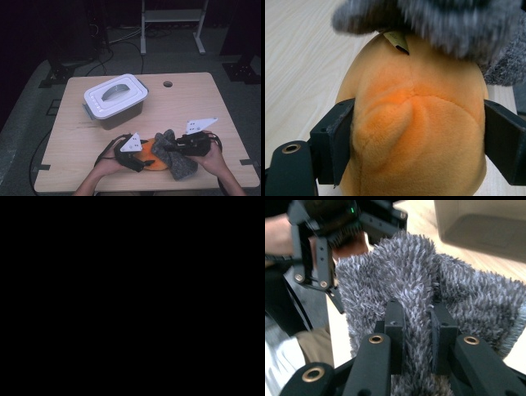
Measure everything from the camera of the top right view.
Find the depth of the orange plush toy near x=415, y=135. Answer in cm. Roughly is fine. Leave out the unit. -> 7
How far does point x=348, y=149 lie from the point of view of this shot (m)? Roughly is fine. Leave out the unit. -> 0.08
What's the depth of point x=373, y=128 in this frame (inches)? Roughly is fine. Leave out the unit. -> 3
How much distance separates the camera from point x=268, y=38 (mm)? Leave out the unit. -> 325
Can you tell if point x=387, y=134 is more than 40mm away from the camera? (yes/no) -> Yes
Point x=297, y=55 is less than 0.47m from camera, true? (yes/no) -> Yes
